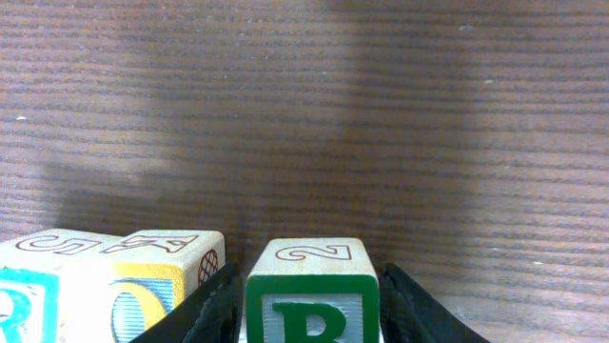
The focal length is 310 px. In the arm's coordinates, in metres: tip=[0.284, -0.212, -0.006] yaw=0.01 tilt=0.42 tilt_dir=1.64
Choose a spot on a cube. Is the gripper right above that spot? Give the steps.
Cube: pixel (24, 305)
Spot straight below the gripper: (303, 281)
Gap right in the picture ≈ -0.066 m
Gap up in the picture ≈ 0.002 m
Picture right, in the arm's axes = (cos(yaw), sin(yaw)) = (cos(0.01), sin(0.01)) = (1.000, 0.010)
Picture up, in the arm's axes = (-sin(yaw), cos(yaw)) = (-0.010, 1.000)
Move = gap right * picture right + gap up * picture up = -0.066 * (1.000, 0.010) + 0.002 * (-0.010, 1.000) = (-0.066, 0.001) m
New position = tip + move = (0.284, -0.212) + (-0.066, 0.001) = (0.218, -0.211) m
Distance to move = sqrt((-0.066)^2 + 0.001^2) = 0.066 m
Lined up (within 0.02 m)? 0.066 >= 0.02, so no
